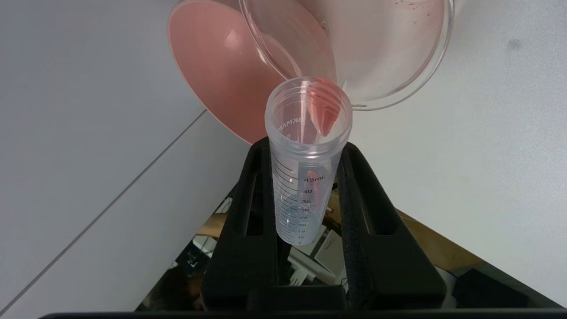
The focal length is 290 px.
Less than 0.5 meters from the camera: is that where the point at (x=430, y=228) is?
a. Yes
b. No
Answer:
a.
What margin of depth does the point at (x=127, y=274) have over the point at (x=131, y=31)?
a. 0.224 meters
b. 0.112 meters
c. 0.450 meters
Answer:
a.
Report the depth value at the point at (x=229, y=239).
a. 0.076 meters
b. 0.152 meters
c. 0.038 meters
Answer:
a.
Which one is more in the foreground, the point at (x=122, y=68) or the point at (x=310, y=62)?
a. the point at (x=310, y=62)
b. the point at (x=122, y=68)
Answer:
a.
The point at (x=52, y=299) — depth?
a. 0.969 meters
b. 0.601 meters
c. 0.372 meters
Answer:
c.
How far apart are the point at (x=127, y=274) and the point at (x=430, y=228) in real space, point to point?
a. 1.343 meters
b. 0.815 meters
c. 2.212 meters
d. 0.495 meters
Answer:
d.
